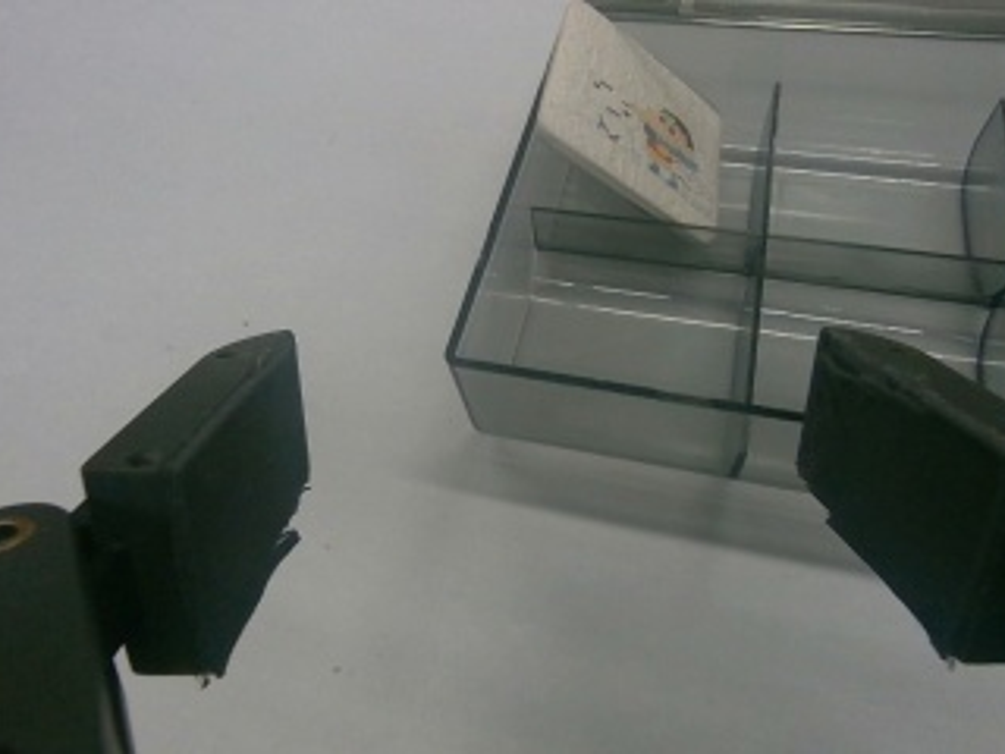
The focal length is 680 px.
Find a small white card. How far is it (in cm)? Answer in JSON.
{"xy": [629, 120], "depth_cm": 17.6}
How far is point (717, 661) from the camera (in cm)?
14.3
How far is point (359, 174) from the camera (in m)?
0.230
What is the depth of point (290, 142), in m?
0.242
